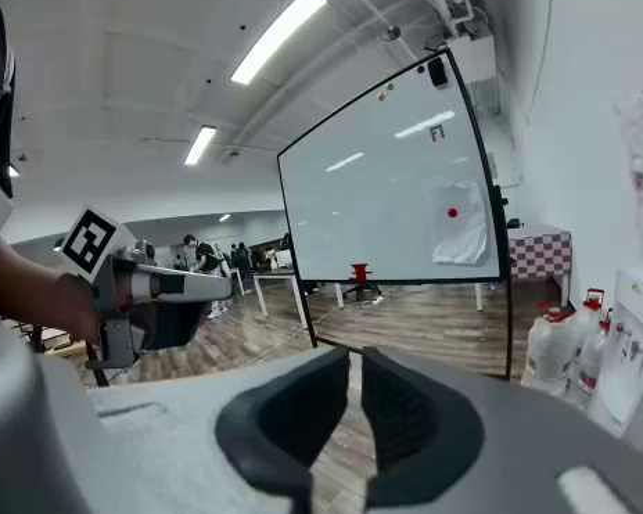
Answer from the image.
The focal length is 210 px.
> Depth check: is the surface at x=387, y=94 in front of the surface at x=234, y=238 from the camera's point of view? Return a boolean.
true
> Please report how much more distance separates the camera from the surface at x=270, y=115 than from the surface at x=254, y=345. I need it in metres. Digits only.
0.88
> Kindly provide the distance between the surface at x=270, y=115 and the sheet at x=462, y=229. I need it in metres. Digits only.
3.95
